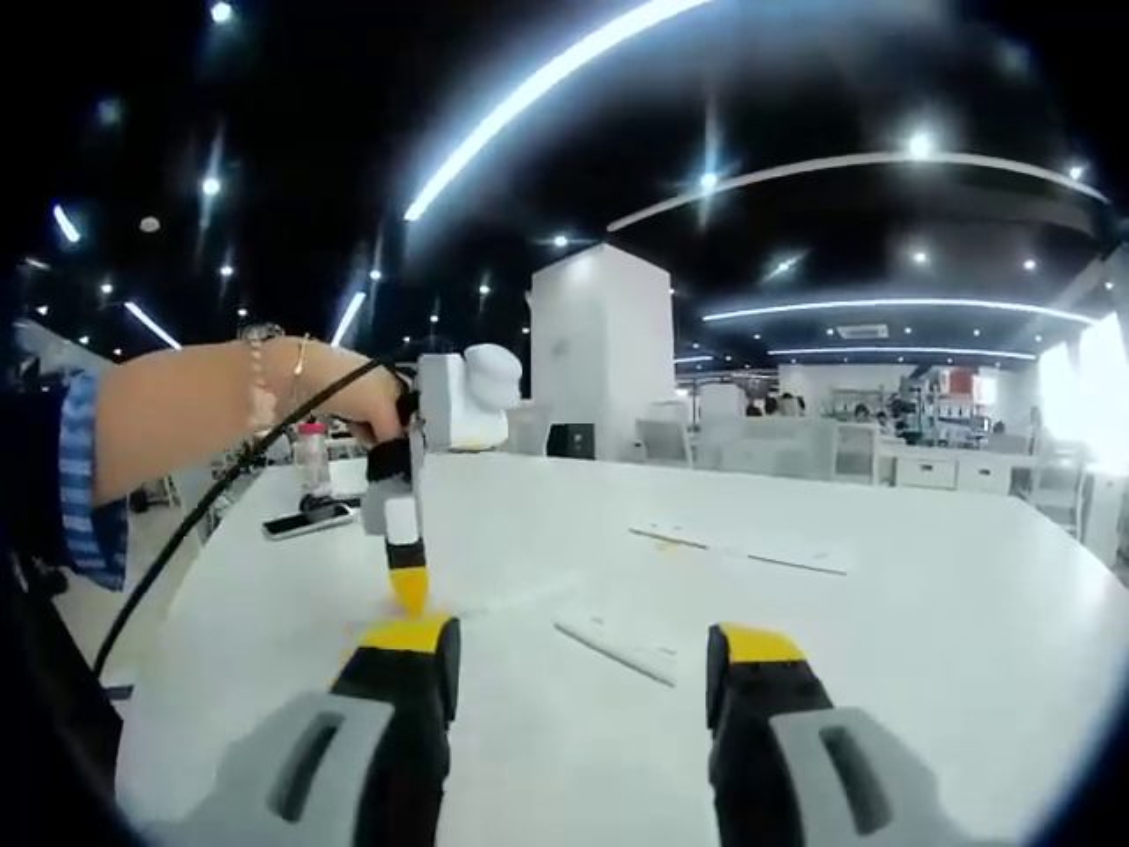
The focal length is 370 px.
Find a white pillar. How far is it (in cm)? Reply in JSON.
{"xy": [602, 327], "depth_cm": 302.7}
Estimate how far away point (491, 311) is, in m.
4.280
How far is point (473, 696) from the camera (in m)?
0.163
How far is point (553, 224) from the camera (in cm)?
283.9
